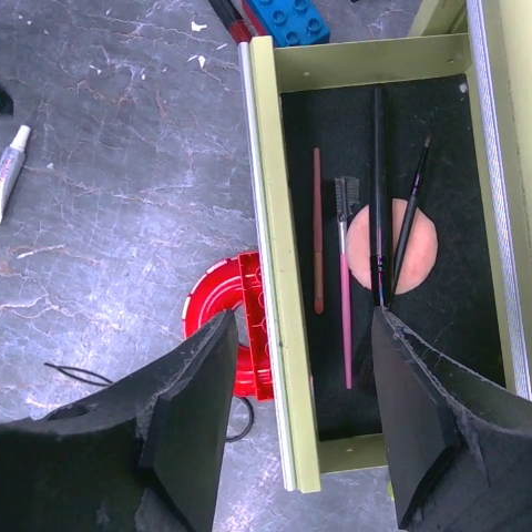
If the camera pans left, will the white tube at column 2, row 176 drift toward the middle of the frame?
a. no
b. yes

b.

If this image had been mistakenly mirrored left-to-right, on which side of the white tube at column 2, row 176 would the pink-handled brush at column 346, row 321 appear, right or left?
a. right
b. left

b.

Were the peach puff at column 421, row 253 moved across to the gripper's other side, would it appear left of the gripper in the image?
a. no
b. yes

b.

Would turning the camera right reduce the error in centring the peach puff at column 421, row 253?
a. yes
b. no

a.

